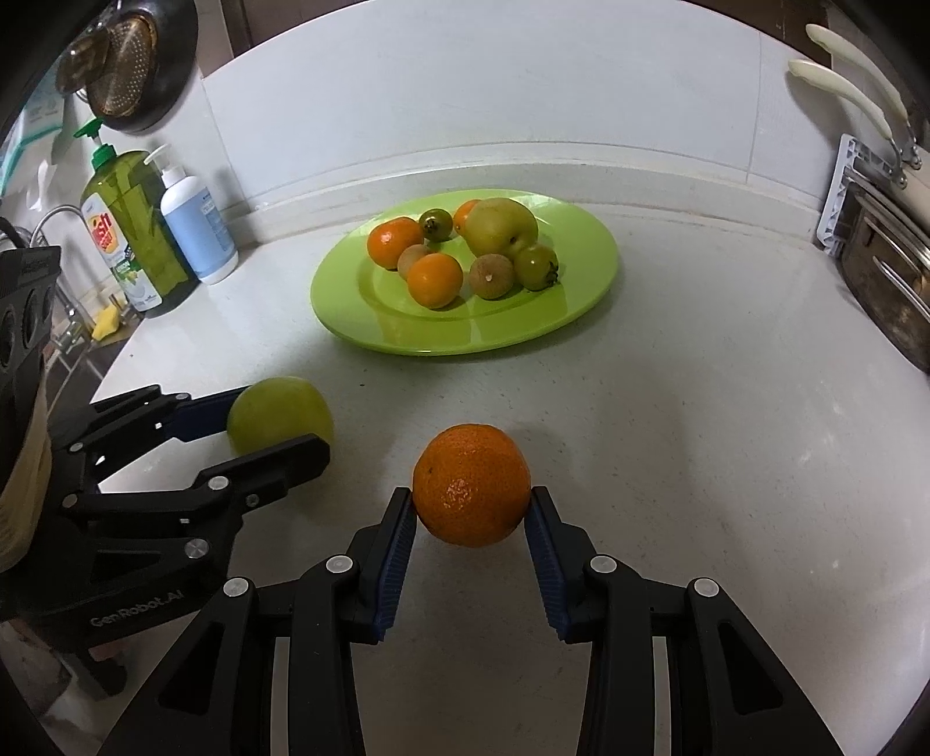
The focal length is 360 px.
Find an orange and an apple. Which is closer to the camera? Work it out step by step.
Orange: pixel (471, 483), depth ≈ 10.2 cm
Apple: pixel (279, 413), depth ≈ 12.9 cm
Comparison: 10.2 < 12.9
Answer: orange
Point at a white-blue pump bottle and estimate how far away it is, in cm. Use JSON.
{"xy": [195, 227], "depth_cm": 27.1}
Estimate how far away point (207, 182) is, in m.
0.304
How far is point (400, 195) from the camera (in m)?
0.326
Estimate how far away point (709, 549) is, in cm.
11.9
